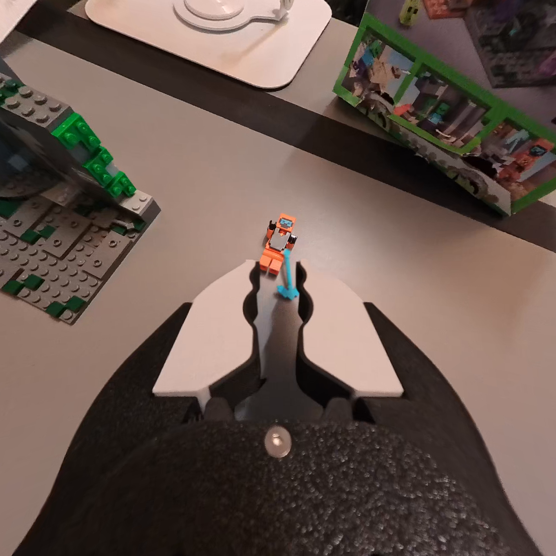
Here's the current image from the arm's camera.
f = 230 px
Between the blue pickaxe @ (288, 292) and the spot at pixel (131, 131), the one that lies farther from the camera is the spot at pixel (131, 131).
